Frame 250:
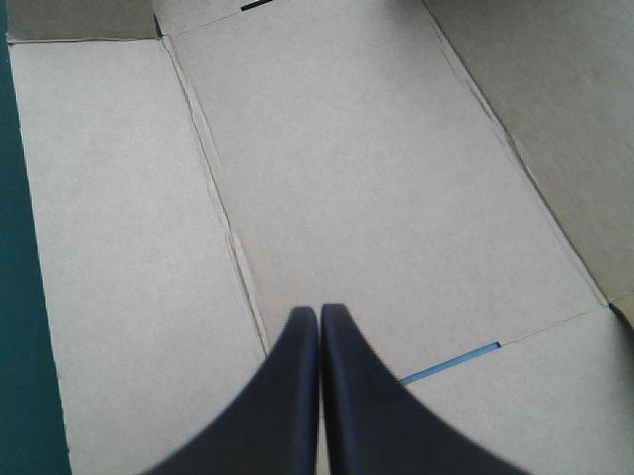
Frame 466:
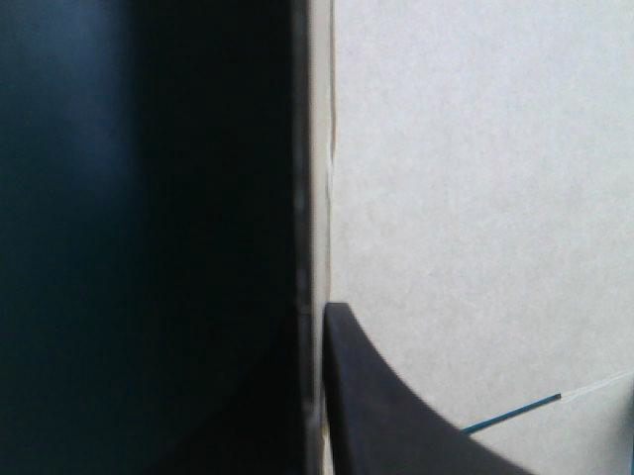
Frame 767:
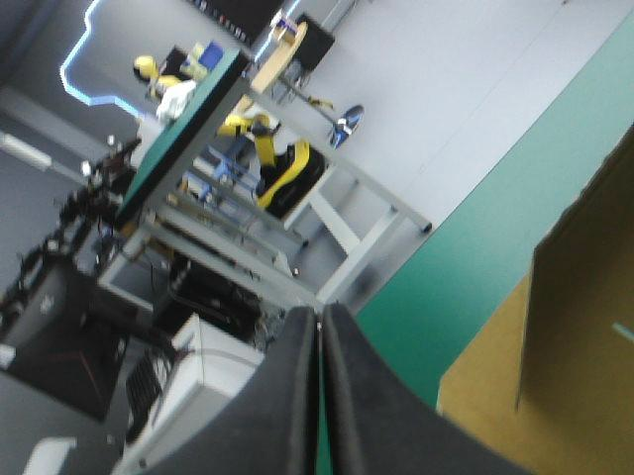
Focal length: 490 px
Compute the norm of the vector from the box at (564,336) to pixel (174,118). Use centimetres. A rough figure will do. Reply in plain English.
Best guess: 223 cm.

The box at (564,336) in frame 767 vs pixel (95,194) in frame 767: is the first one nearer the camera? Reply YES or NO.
YES

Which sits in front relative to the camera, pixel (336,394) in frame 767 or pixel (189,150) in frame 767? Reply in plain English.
I'd say pixel (336,394) in frame 767.

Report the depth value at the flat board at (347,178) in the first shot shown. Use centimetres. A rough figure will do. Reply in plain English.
31 cm, roughly.

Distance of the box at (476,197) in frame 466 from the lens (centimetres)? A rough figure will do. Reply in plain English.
About 18 cm.

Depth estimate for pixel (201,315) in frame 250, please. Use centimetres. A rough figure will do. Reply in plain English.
About 27 cm.

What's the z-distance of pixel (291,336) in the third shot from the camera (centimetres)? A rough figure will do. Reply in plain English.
Close to 10 cm.

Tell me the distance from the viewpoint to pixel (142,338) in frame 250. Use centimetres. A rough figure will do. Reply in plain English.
About 27 cm from the camera.

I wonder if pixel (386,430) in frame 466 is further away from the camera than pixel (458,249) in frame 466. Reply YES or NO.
NO

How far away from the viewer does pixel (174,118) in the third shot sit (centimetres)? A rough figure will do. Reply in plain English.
Estimated at 237 cm.

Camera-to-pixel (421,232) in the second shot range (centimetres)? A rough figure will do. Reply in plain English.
I'd say 18 cm.

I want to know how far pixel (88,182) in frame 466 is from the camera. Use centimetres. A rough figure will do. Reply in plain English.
13 cm, roughly.

